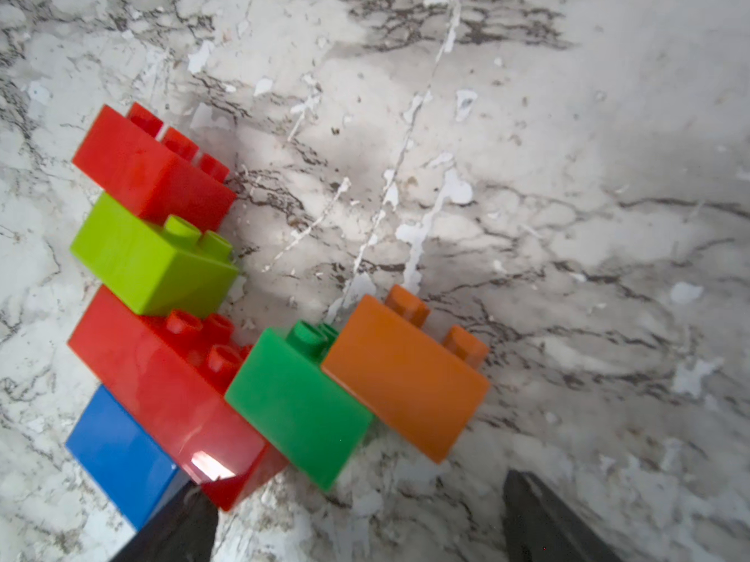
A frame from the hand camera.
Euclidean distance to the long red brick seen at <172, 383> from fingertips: 5.3 cm
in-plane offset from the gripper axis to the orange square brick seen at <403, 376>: Right 1.0 cm; up 3.7 cm
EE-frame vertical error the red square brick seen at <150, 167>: Up 6.9 cm
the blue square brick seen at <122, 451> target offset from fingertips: Left 5.8 cm; up 1.1 cm; forward 0.4 cm
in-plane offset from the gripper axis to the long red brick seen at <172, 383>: Left 4.4 cm; up 2.7 cm
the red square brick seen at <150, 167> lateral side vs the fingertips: Left
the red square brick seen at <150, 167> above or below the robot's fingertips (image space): Above
